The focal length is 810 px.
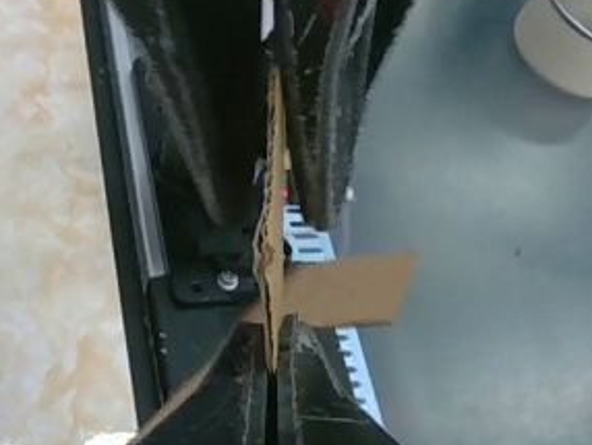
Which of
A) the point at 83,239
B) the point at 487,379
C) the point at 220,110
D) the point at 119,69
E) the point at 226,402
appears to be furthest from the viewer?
the point at 119,69

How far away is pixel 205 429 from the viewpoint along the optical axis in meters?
0.092

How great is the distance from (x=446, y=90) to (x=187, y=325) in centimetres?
32.7

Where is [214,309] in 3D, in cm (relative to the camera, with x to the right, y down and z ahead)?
(-5.1, 5.3, 49.6)

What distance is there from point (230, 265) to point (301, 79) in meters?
0.386

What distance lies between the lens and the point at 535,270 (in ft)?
1.986

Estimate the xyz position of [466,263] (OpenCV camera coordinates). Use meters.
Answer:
(0.122, 0.030, 0.585)

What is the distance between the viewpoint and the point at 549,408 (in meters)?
0.540

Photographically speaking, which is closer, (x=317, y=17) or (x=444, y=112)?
(x=317, y=17)

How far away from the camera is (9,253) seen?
471 millimetres

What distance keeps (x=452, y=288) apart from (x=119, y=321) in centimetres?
23.3

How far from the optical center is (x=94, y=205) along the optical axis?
0.510 metres

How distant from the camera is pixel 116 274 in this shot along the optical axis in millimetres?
492

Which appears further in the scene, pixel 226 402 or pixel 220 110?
pixel 220 110

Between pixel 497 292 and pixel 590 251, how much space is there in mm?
108

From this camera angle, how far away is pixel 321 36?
12.4 centimetres

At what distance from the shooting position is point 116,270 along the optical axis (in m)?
0.494

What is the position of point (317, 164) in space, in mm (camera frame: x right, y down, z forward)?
(4, -10, 144)

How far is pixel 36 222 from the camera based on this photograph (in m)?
0.490

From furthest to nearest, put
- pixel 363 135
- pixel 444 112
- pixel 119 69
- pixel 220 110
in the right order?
pixel 444 112
pixel 363 135
pixel 119 69
pixel 220 110

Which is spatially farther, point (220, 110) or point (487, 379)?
point (487, 379)

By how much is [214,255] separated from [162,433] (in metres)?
0.419
